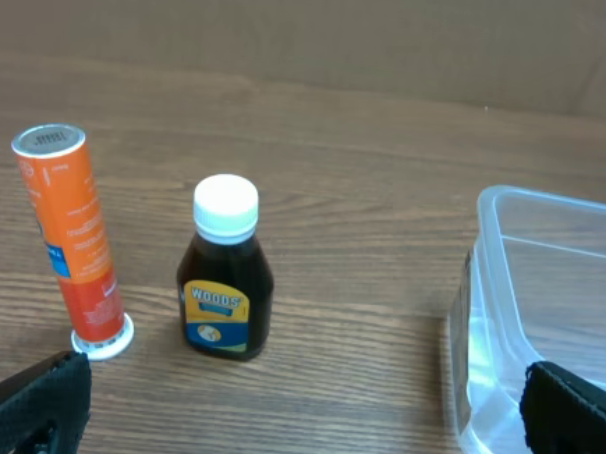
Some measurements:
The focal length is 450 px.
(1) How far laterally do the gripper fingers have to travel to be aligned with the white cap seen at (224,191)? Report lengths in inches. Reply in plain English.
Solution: The off-center distance of the white cap seen at (224,191) from the gripper centerline is 1.4 in to the left.
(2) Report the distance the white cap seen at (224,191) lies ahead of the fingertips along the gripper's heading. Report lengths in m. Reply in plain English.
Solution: The gripper's remaining advance to be level with the white cap seen at (224,191) is 0.121 m.
